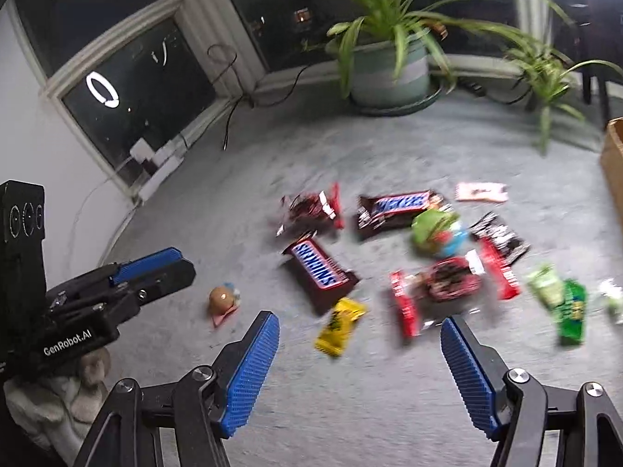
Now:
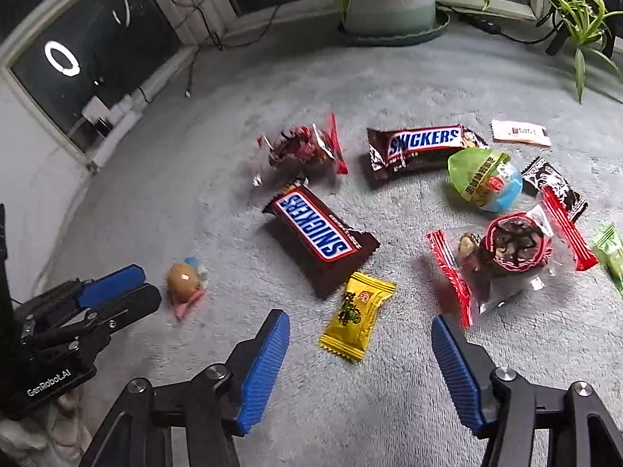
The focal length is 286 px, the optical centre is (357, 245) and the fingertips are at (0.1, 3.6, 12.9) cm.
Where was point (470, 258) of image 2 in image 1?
[418, 289]
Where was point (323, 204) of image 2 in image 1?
[324, 250]
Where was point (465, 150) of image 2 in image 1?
[427, 211]
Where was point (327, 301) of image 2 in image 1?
[323, 317]
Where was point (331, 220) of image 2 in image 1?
[328, 261]
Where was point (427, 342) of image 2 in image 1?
[387, 346]
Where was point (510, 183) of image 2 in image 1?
[455, 236]
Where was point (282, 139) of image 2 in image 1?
[297, 202]
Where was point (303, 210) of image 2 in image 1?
[309, 254]
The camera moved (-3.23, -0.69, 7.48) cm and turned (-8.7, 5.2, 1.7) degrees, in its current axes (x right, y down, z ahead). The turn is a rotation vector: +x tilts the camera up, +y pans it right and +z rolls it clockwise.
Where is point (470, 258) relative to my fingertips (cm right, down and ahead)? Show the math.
In image 1: (418, 289)
Lens distortion: small
Corrected for the turn = (418, 289) rotated by (8.7, -5.2, -1.7) degrees = (391, 243)
Disparity in x = 391 − 470 = -79 px
Pixels from centre = 391 − 357 = 34 px
Depth = (focal length × move right − pixels from centre × move ahead) ÷ disparity = (286 × (-3.23) − 34 × 7.48) ÷ (-79) = (-923.78 − 254.32) ÷ (-79) = -1178.1 ÷ (-79) = 14.9 cm
Right of the camera ≈ 6.2 cm
Down from the camera ≈ 0.7 cm
From the fingertips = (right, down, depth) − fingertips = (6.2, 0.7, 14.9) − (0.1, 3.6, 12.9) = (6.1, -2.9, 2.0) cm
If I closed now, would that point be between the fingertips? no
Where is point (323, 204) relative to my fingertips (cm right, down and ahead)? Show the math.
In image 1: (324, 250)
Lens distortion: small
Corrected for the turn = (324, 250) rotated by (8.7, -5.2, -1.7) degrees = (296, 207)
Disparity in x = 296 − 323 = -27 px
Pixels from centre = 296 − 357 = -61 px
Depth = (focal length × move right − pixels from centre × move ahead) ÷ disparity = (286 × (-3.23) − (-61) × 7.48) ÷ (-27) = (-923.78 − (-456.28)) ÷ (-27) = -467.5 ÷ (-27) = 17.3 cm
Right of the camera = (x − centre x) × depth ÷ focal length = (323 − 357) × 17.3 ÷ 286 = -2.1 cm
Down from the camera = (y − centre y) × depth ÷ focal length = (204 − 245) × 17.3 ÷ 286 = -2.5 cm
From the fingertips = (right, down, depth) − fingertips = (-2.1, -2.5, 17.3) − (0.1, 3.6, 12.9) = (-2.2, -6.1, 4.4) cm
If I closed now, would that point be between the fingertips? no
